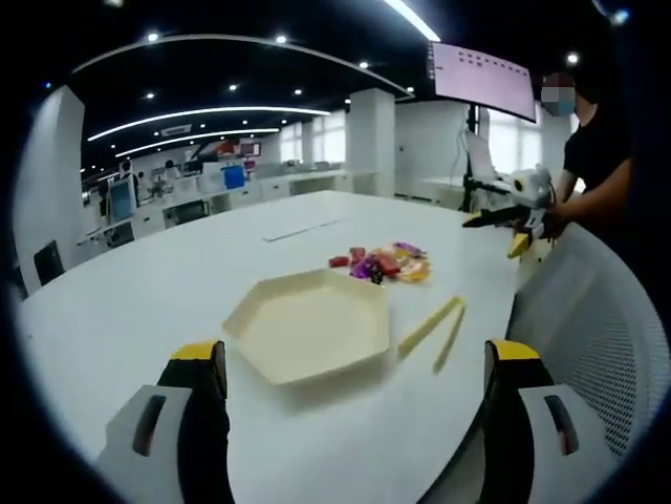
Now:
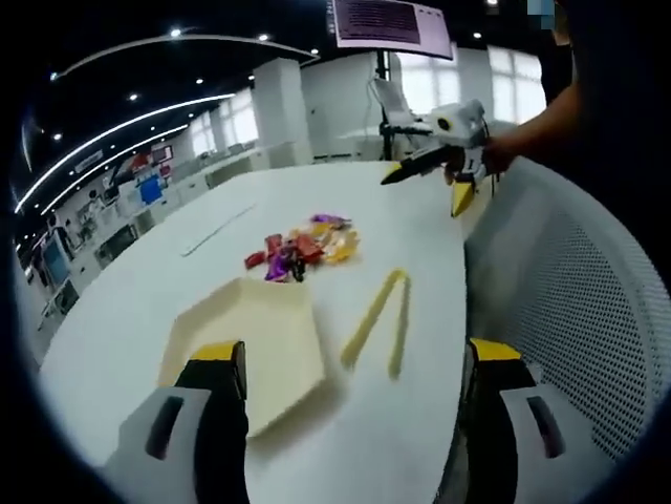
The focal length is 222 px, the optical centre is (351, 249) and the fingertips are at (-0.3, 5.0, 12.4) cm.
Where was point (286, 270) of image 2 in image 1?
[367, 276]
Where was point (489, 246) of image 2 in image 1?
[536, 298]
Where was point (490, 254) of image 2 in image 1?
[536, 306]
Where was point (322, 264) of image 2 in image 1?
[397, 279]
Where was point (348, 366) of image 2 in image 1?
[401, 357]
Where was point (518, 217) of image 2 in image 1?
[562, 273]
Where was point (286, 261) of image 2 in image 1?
[368, 269]
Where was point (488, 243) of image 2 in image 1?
[536, 295]
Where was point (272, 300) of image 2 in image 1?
[352, 292]
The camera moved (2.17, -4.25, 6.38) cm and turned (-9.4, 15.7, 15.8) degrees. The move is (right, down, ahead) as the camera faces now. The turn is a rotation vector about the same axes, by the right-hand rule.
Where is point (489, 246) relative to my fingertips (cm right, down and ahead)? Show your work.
In image 1: (536, 298)
Lens distortion: too large to triangulate
Depth: about 27.5 cm
Right of the camera: about 19.8 cm
Down from the camera: about -0.5 cm
Offset = (right, down, depth) - fingertips = (19.8, -0.5, 27.5) - (-0.3, 5.0, 12.4) = (20.1, -5.5, 15.1) cm
Between the fingers? no
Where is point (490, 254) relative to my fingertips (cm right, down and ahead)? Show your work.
In image 1: (536, 306)
Lens distortion: too large to triangulate
Depth: about 26.5 cm
Right of the camera: about 19.3 cm
Down from the camera: about 0.7 cm
Offset = (right, down, depth) - fingertips = (19.3, 0.7, 26.5) - (-0.3, 5.0, 12.4) = (19.6, -4.3, 14.1) cm
Between the fingers? no
